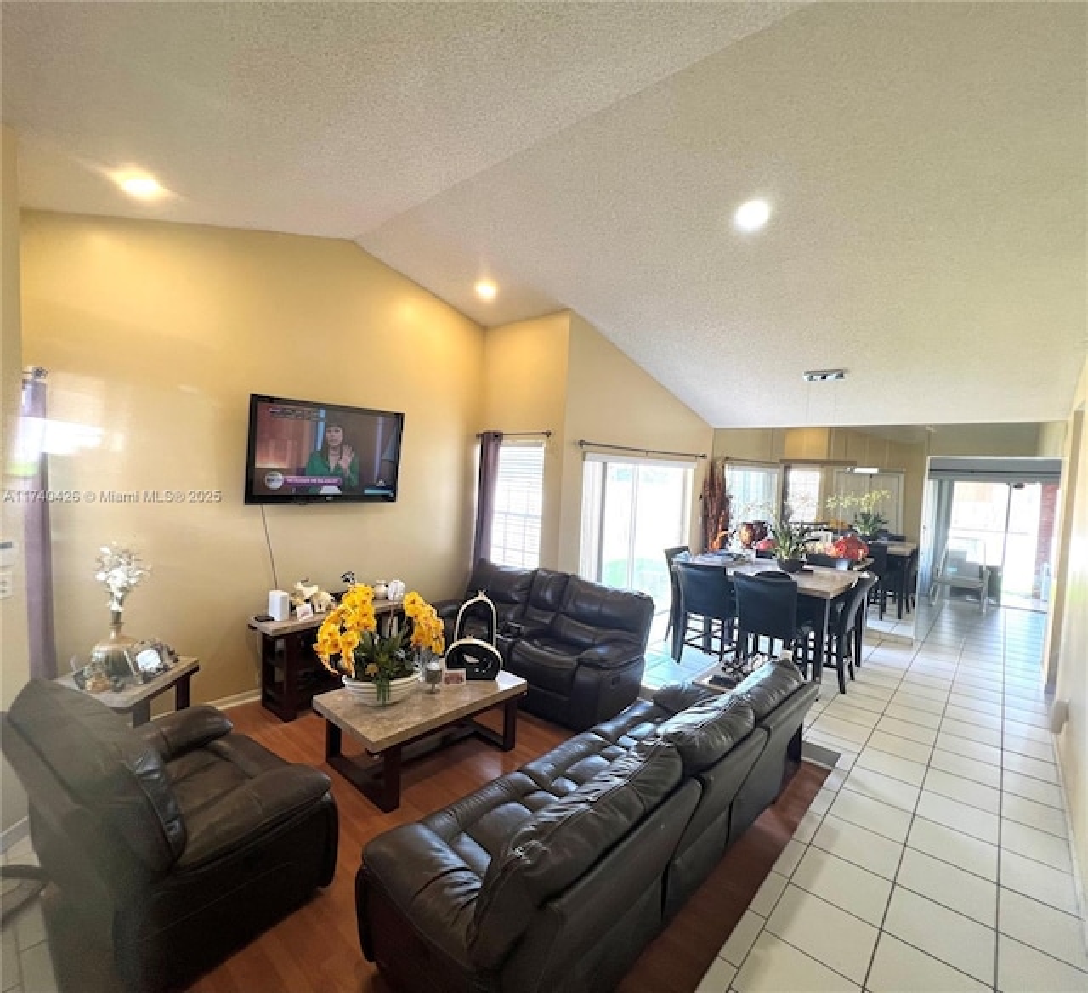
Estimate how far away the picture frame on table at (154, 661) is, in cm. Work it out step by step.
Endpoints: (134, 669), (174, 649)
Physical span ~ 24.8 cm
Span in the image = sqrt((174 - 134)**2 + (669 - 649)**2) = 45 px
Focal length ~ 500 px
Depth = focal length * physical span / span in the image = 500 * 24.8 / 45 = 275.6 cm
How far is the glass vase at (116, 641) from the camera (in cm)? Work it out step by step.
Endpoints: (114, 610), (111, 678)
Physical span ~ 36.3 cm
Span in the image = sqrt((114 - 111)**2 + (678 - 610)**2) = 68 px
Depth = focal length * physical span / span in the image = 500 * 36.3 / 68 = 266.9 cm
